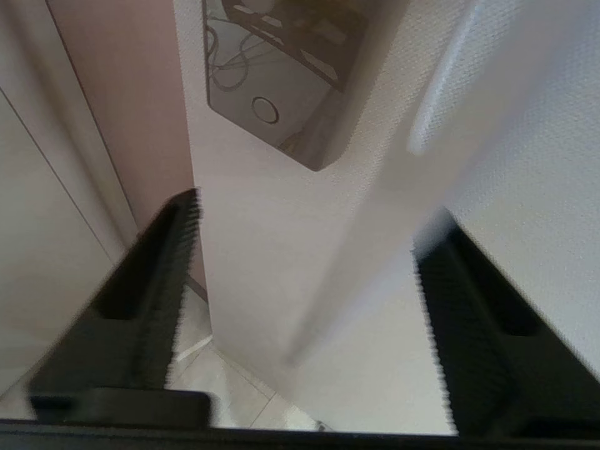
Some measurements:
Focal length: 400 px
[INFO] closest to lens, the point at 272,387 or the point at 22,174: the point at 22,174
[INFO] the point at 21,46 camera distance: 449 mm
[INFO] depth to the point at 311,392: 678 mm
